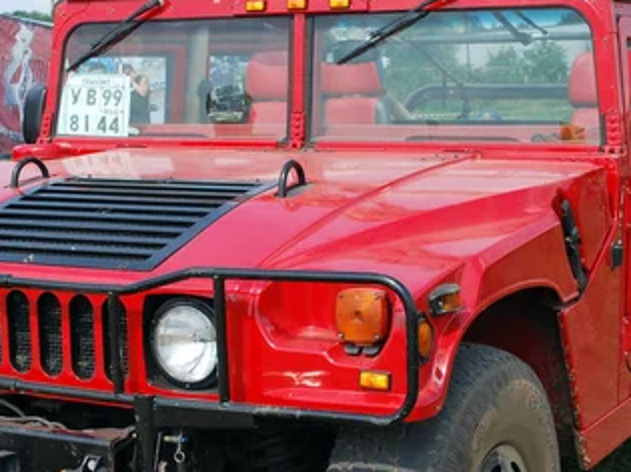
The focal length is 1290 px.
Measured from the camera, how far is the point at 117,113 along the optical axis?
5.07 meters

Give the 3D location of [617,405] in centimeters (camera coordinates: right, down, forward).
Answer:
(100, 56, 429)

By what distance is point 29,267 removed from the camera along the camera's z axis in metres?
3.43

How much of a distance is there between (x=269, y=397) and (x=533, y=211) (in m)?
1.08

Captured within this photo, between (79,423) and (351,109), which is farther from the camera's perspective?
(351,109)

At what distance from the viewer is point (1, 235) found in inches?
144

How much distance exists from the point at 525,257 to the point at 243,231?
2.50 feet

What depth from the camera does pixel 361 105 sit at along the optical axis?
4615 mm

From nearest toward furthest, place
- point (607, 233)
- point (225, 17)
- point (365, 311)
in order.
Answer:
point (365, 311)
point (607, 233)
point (225, 17)

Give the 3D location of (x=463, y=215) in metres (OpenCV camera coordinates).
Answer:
(0.40, -0.06, 3.53)

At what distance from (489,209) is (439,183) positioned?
0.33m

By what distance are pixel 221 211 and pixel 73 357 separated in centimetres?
60

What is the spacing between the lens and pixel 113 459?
3.15m

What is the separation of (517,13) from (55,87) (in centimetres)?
188

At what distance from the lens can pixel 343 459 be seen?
3.17 metres

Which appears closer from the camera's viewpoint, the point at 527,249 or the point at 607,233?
the point at 527,249

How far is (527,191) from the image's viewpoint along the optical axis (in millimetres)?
3738

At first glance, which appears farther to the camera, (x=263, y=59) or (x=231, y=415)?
(x=263, y=59)

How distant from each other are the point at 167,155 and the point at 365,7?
89 centimetres

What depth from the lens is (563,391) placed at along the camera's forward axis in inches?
157

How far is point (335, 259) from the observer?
3192mm

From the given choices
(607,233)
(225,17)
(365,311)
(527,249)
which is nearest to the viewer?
(365,311)

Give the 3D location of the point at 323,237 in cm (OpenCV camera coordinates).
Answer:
(2, 0, 334)
